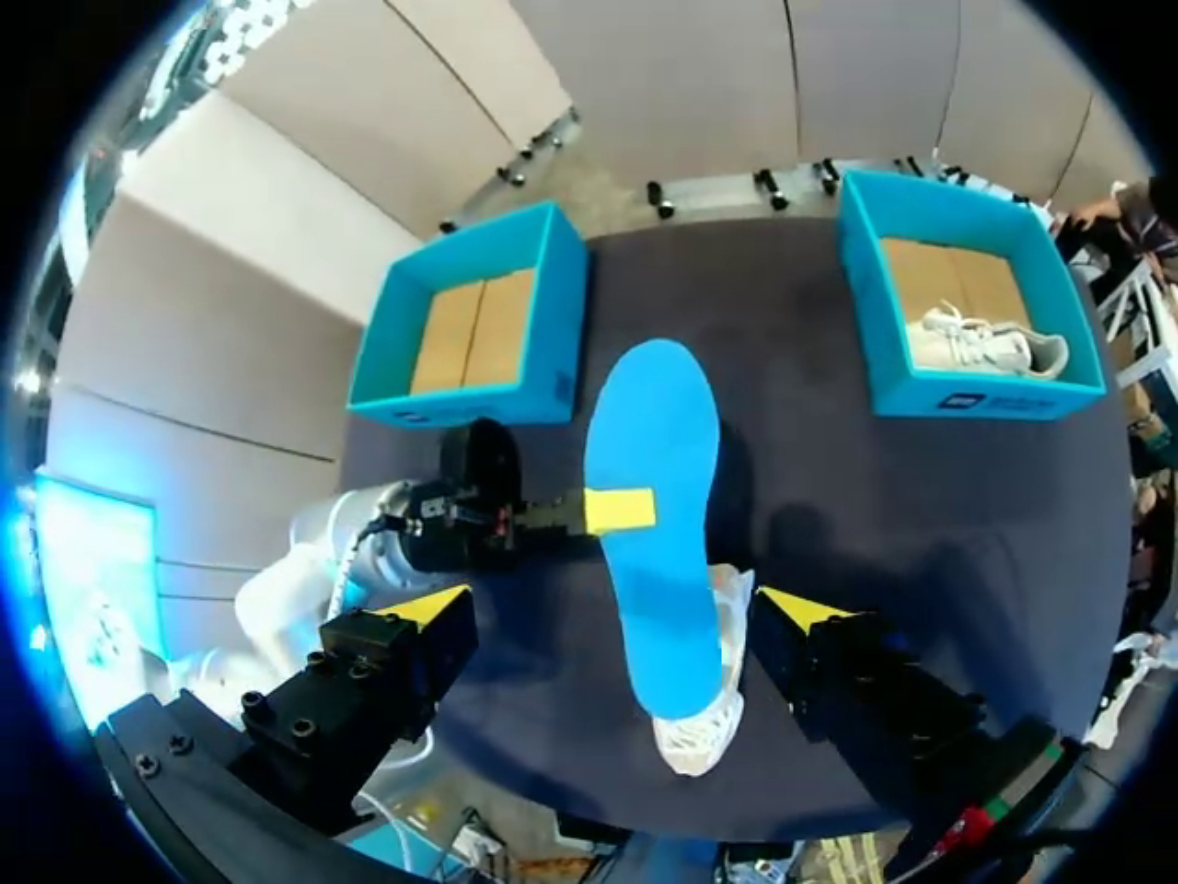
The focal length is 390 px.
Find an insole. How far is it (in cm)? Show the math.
Position in the image: (663, 533)
Edge pixels: (590, 530), (706, 529)
Span in the image = √((706 − 590)² + (530 − 529)²) = 116 px
True span ≈ 6.8 cm
Distance = focal length × true span ÷ span in the image = 390 × 6.8 ÷ 116 = 22.9 cm
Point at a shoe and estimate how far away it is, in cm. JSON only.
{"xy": [711, 730], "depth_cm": 31.8}
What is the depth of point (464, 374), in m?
0.630
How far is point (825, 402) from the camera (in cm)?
43.6
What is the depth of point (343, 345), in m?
1.339
